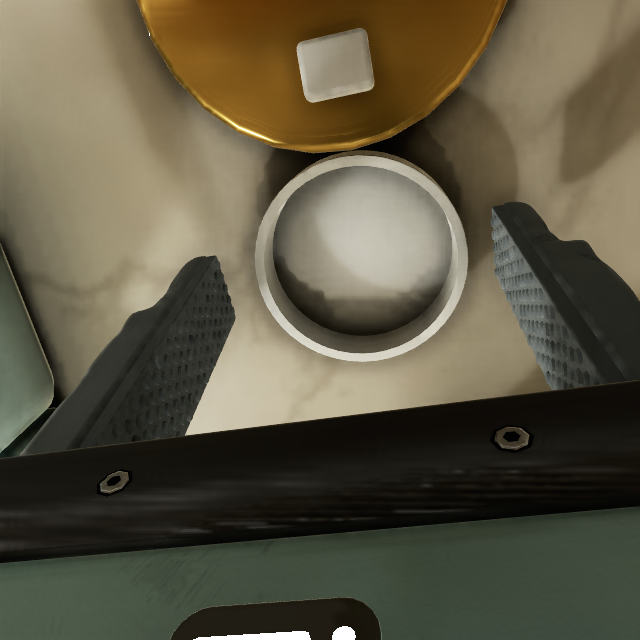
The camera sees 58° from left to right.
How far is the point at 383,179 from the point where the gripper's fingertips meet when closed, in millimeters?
33

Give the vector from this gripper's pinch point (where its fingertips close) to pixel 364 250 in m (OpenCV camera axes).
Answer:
(0.004, -0.007, 0.018)

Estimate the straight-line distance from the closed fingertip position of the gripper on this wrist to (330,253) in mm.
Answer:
22

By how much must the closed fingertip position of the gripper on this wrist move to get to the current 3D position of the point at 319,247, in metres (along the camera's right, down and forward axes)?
(-0.012, -0.008, 0.019)

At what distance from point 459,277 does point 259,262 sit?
0.216 ft

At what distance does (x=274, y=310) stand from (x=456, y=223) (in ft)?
0.219

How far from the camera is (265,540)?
61mm

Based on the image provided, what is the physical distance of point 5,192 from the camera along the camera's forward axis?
210mm

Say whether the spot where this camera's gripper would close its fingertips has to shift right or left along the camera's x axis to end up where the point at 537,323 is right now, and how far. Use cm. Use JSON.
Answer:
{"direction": "right", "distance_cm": 3.8}

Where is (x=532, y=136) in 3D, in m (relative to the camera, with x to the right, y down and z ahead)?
(0.069, -0.059, 0.186)

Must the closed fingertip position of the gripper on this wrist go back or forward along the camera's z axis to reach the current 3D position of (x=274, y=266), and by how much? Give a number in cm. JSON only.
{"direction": "forward", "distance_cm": 2.3}

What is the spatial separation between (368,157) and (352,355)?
2.64 inches

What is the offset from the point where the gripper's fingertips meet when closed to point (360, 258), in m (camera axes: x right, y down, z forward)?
(0.003, -0.004, 0.019)

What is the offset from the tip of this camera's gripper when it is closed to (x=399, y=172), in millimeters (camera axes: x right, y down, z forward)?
(13, -28, -8)

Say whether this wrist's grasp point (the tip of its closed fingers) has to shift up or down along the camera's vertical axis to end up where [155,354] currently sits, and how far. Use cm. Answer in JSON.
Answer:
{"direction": "down", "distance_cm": 2.5}

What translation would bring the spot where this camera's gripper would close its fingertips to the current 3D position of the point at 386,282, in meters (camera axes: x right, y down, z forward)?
(0.013, 0.004, 0.022)

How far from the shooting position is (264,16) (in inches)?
6.48

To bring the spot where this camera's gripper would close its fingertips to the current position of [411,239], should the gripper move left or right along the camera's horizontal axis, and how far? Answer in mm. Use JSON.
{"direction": "right", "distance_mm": 21}

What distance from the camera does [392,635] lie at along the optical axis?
1.89 inches

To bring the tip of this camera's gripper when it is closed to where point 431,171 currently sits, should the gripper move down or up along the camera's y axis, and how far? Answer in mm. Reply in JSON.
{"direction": "up", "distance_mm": 32}
